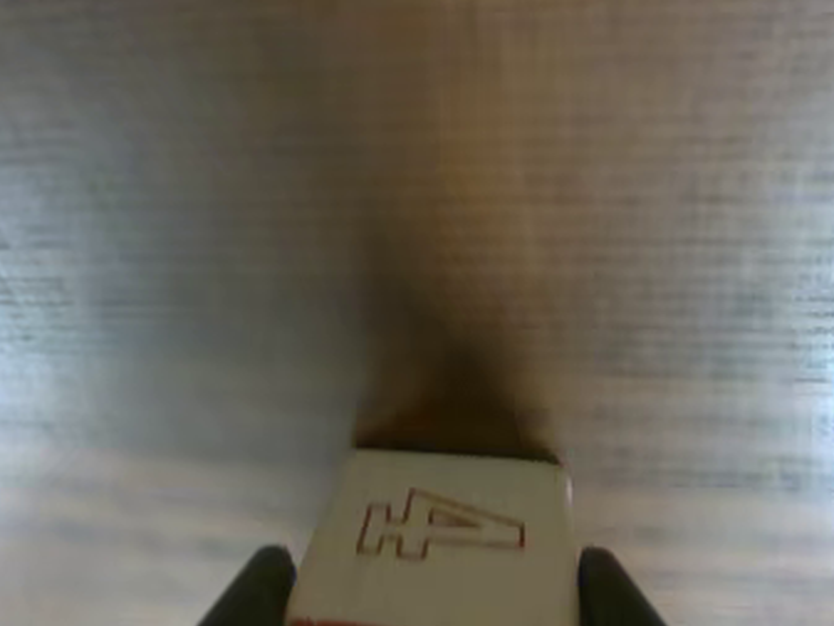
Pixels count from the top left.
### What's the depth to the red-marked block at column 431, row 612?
Roughly 75 millimetres from the viewpoint.

